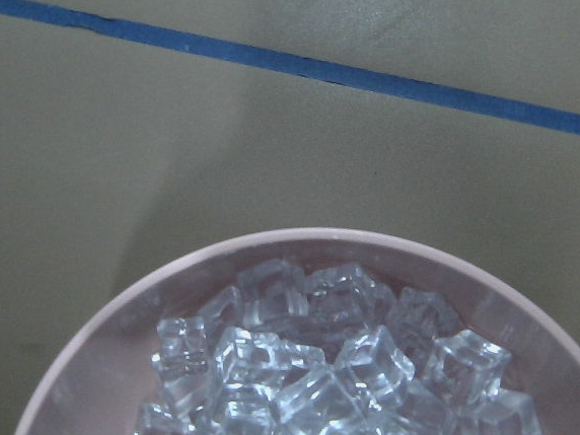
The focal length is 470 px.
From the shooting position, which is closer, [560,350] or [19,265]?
[560,350]

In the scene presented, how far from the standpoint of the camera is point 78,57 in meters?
0.241

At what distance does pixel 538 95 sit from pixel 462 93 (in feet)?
0.124

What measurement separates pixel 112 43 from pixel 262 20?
0.259 feet

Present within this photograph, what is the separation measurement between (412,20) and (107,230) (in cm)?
18.9

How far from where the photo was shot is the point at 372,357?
18.6cm

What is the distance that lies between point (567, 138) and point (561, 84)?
2.7 centimetres

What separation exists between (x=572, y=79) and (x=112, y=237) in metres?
0.247

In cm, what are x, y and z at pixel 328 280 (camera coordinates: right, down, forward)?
(1.6, 2.6, 19.4)

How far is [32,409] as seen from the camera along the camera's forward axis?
0.473 feet

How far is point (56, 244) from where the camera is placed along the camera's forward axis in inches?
9.55

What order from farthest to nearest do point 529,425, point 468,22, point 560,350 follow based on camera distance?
1. point 468,22
2. point 529,425
3. point 560,350

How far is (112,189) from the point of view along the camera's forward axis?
9.51 inches

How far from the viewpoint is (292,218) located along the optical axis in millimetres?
240

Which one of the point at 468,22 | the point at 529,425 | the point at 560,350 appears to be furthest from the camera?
the point at 468,22

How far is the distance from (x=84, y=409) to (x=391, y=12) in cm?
22.5

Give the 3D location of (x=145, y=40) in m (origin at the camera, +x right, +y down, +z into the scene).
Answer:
(-0.075, -0.092, 0.240)

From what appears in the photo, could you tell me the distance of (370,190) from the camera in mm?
239

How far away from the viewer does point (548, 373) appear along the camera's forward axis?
0.162 metres

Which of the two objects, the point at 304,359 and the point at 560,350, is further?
the point at 304,359

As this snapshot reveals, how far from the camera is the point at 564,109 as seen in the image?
0.775 ft

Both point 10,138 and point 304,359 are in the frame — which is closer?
point 304,359

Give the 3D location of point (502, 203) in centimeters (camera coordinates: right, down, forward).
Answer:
(10.7, -0.7, 23.8)
